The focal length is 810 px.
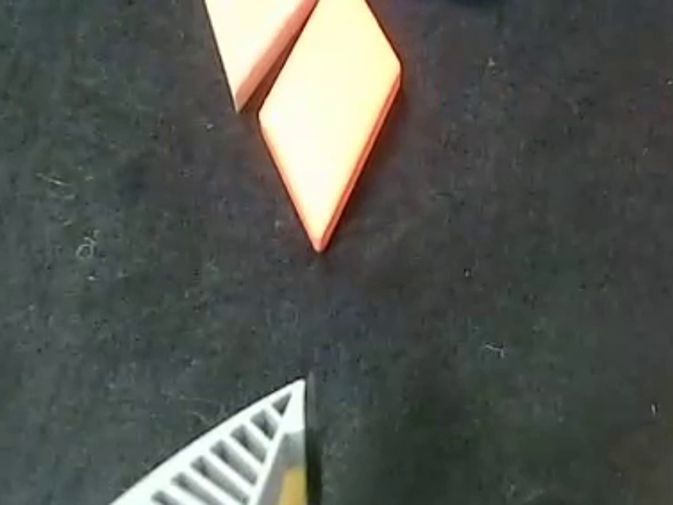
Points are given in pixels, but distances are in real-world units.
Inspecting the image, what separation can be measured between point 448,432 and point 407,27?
10.1 cm

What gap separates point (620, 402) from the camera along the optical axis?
165 mm

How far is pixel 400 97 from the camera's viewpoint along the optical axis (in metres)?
0.195

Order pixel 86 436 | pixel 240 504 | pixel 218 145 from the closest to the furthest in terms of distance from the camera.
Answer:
pixel 240 504
pixel 86 436
pixel 218 145

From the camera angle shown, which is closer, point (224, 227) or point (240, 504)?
point (240, 504)

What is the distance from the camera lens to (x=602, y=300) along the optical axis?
0.571ft

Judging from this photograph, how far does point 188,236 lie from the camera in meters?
0.180

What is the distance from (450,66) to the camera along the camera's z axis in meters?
0.198

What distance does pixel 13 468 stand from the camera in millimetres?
161

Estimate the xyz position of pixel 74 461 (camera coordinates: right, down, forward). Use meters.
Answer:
(-0.051, 0.041, 0.161)

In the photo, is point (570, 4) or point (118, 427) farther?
point (570, 4)

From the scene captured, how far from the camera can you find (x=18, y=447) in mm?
162

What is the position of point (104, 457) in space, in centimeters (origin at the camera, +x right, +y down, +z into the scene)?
(-4.6, 4.0, 16.1)

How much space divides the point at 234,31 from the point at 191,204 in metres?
0.043

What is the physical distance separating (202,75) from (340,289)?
6.4 centimetres

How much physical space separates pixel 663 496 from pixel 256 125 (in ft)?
0.389

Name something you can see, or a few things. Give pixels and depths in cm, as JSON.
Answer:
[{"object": "small orange triangle", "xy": [261, 16], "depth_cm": 19.5}, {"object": "orange rhombus", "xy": [331, 100], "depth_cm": 18.6}]

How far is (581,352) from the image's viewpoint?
170 mm
